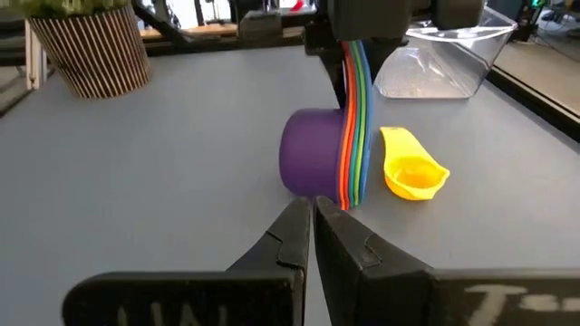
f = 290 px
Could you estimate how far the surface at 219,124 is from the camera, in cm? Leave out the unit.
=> 40
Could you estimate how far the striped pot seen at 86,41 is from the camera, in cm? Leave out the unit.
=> 41
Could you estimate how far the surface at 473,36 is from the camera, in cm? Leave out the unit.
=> 37
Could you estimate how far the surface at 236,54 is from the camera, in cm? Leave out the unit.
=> 59
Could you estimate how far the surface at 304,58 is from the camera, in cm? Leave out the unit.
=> 57
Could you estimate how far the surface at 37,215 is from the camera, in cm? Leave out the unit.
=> 29
